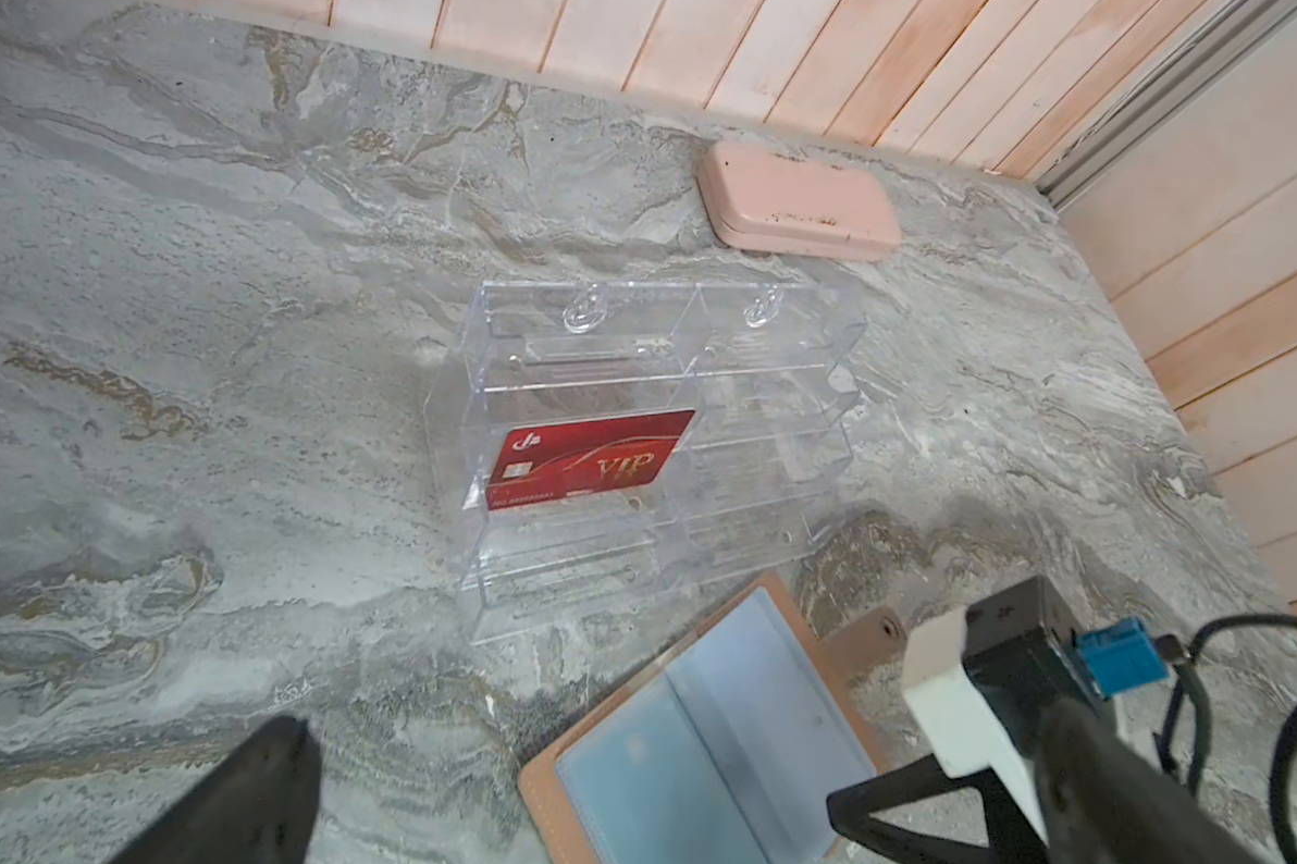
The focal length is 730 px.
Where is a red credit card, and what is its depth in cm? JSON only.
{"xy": [588, 456], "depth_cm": 30.5}
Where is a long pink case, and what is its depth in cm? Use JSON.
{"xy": [791, 207], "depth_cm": 50.2}
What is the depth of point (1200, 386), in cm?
72.9
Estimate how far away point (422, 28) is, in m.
0.461
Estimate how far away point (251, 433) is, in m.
0.299
